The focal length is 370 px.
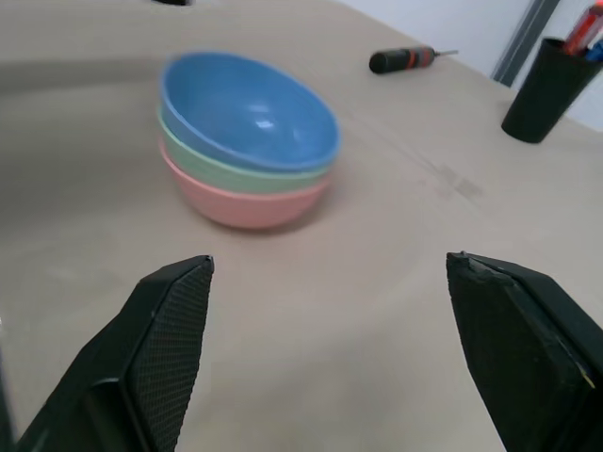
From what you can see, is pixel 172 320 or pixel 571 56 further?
pixel 571 56

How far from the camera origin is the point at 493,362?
7.5 centimetres

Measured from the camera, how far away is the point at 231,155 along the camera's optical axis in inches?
9.14

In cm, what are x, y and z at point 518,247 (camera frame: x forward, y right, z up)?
(35.7, 21.5, -2.1)

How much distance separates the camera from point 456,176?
16.74 inches

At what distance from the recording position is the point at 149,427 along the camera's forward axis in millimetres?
62

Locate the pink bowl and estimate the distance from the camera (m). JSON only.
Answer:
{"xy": [246, 204], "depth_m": 0.255}

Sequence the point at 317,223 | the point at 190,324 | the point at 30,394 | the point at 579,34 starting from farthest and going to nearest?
the point at 579,34
the point at 317,223
the point at 30,394
the point at 190,324

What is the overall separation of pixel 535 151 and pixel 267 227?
434 mm

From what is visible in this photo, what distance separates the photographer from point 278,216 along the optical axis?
0.273 meters

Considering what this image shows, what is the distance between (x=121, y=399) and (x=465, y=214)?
0.379m

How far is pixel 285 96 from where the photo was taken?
0.336m

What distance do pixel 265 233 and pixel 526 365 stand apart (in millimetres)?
242

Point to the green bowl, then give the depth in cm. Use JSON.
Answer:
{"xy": [245, 176], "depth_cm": 24.0}

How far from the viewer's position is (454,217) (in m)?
0.369

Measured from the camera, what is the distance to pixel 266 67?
329 millimetres

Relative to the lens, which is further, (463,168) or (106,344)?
(463,168)

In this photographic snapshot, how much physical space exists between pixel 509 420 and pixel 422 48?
2.362ft

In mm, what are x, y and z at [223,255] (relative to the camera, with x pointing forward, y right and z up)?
(272, -53, -22)
